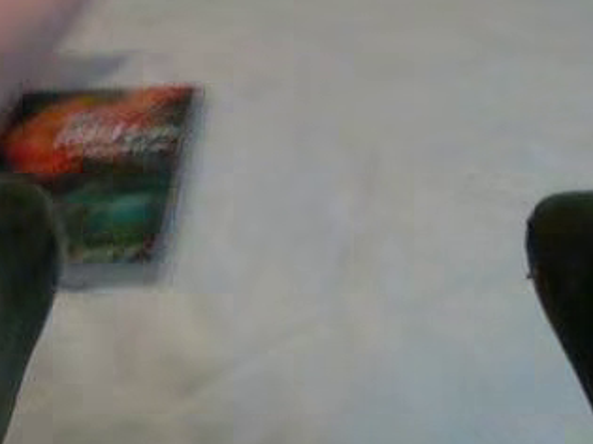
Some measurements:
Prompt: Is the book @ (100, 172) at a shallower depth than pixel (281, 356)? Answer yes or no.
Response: no

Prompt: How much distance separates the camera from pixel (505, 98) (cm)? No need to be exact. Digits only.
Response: 55

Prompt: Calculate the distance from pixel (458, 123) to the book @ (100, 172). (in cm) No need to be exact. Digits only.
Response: 24

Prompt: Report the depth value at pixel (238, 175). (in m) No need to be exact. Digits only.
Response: 0.48

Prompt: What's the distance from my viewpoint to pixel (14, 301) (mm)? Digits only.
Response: 85

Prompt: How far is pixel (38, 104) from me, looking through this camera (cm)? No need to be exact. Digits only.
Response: 53

